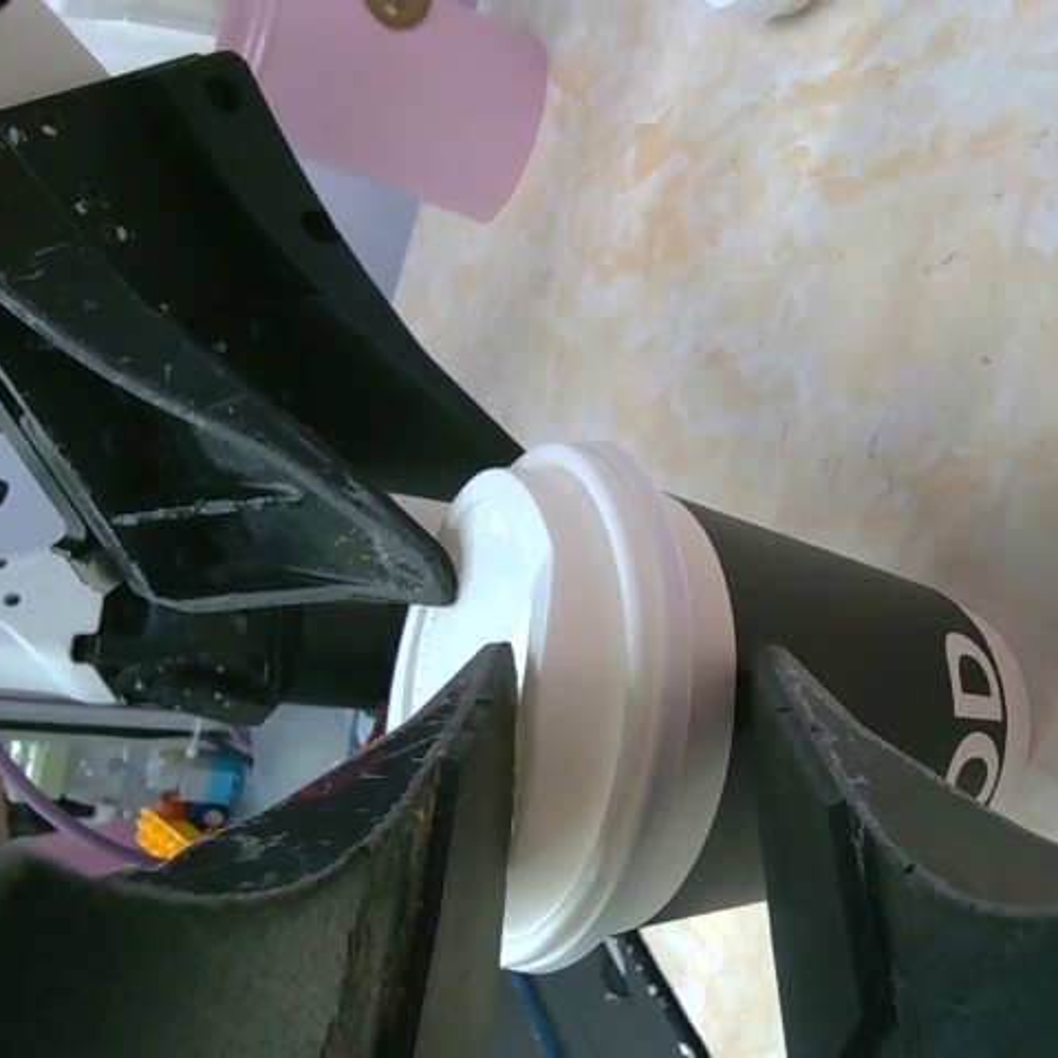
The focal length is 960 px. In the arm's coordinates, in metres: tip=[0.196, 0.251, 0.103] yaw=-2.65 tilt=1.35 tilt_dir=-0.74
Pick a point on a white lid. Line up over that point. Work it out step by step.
White lid: pixel (589, 571)
Going straight down, the gripper lands at: (645, 666)
Gap right in the image ≈ -0.003 m
Gap up in the image ≈ 0.014 m
Image right, in the arm's axes = (cos(yaw), sin(yaw)) = (cos(-2.65), sin(-2.65)) = (-0.882, -0.472)
Image up, in the arm's axes = (-sin(yaw), cos(yaw)) = (0.472, -0.882)
Move = gap right × image right + gap up × image up = -0.003 × (-0.882, -0.472) + 0.014 × (0.472, -0.882) = (0.009, -0.011) m
Goal = tip + move = (0.196, 0.251) + (0.009, -0.011) = (0.205, 0.240) m
Distance to move = √(0.009² + (-0.011)²) = 0.014 m
Lined up already (within 0.02 m)? 0.014 < 0.02, so yes
